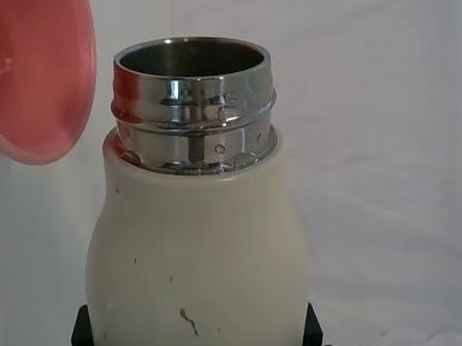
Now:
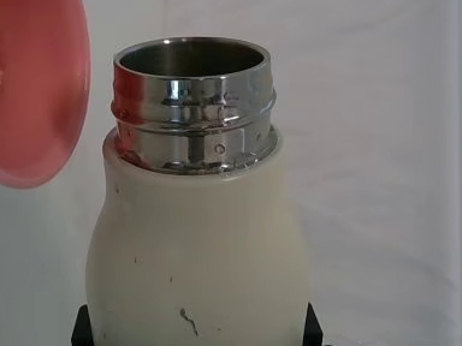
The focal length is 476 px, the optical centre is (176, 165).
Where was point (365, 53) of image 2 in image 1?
[374, 36]
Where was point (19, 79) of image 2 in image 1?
[27, 65]
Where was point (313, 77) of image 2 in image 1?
[323, 63]
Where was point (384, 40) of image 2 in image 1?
[393, 21]
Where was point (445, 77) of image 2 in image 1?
[458, 54]
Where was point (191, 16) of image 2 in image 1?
[198, 10]
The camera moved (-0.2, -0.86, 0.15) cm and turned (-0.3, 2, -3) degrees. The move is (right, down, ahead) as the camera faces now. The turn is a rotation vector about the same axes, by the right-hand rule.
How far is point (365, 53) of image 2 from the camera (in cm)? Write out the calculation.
Same point in image 1: (374, 36)
Lens distortion: small
Corrected for the turn = (374, 36) rotated by (0.3, -2, 3) degrees = (361, 45)
Disparity in y = 45 − 53 = -8 px, too small to triangulate
Depth ≈ 45.8 cm
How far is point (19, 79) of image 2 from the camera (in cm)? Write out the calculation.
Same point in image 1: (27, 65)
Lens distortion: small
Corrected for the turn = (27, 65) rotated by (0.3, -2, 3) degrees = (14, 53)
Disparity in y = 53 − 79 = -26 px
Pixels from centre = 53 − 165 = -112 px
Depth = (focal length × move down − pixels from centre × move ahead) ÷ disparity = (476 × (-0.86) − (-112) × 0.15) ÷ (-26) = (-409.36 − (-16.8)) ÷ (-26) = -392.56 ÷ (-26) = 15.1 cm
